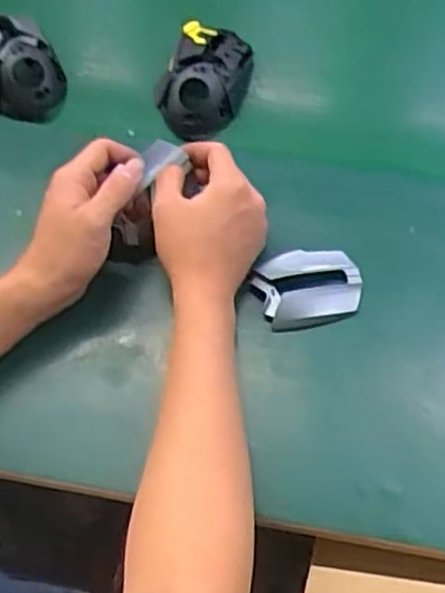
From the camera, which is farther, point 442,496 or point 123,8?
point 123,8

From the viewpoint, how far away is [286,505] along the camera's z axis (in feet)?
1.560

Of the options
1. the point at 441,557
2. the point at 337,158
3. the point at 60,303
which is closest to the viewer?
the point at 441,557

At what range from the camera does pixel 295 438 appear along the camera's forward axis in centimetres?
49.5

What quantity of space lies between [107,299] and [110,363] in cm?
5.1

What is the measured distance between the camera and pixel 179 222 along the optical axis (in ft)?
1.688

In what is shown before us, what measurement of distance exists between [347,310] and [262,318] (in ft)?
0.214

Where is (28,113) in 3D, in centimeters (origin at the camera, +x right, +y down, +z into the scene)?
(-16.2, -15.1, 63.0)

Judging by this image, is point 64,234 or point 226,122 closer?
point 64,234

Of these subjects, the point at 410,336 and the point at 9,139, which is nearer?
the point at 410,336

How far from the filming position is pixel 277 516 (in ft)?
1.562

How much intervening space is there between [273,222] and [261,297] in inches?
2.35

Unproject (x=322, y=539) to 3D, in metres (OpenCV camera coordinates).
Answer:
(0.069, 0.169, 0.475)

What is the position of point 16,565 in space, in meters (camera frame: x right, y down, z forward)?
(-0.171, 0.223, 0.577)

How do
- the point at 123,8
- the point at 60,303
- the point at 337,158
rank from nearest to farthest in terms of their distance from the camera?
the point at 60,303 < the point at 337,158 < the point at 123,8

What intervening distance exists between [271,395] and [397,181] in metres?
0.214

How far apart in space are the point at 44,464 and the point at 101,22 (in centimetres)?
60.4

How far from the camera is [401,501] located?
1.551ft

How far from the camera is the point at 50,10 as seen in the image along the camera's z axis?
0.919 metres

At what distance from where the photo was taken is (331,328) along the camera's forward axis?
53.3 centimetres

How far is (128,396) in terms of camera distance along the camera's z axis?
1.718 ft

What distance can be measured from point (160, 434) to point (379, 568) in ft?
0.605

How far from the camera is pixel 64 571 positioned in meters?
0.578
